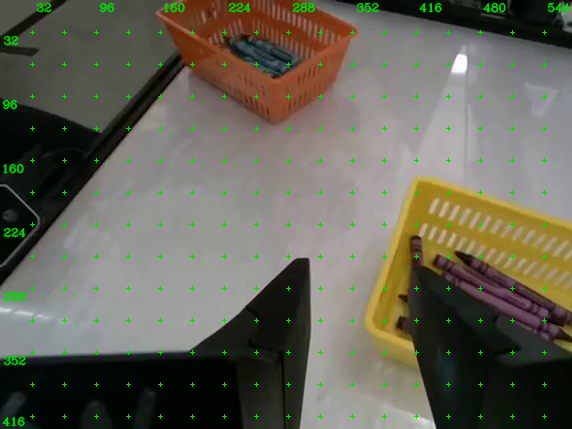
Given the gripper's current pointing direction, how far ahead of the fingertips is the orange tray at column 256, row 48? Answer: Ignoring sideways offset, the orange tray at column 256, row 48 is ahead of the fingertips along the gripper's pointing direction by 13.8 inches.
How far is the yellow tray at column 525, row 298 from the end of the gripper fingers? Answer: Measured from the fingertips, the yellow tray at column 525, row 298 is 7.7 inches away.
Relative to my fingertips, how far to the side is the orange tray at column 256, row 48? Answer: To line the gripper up with the orange tray at column 256, row 48, it needs to move 3.3 inches left.
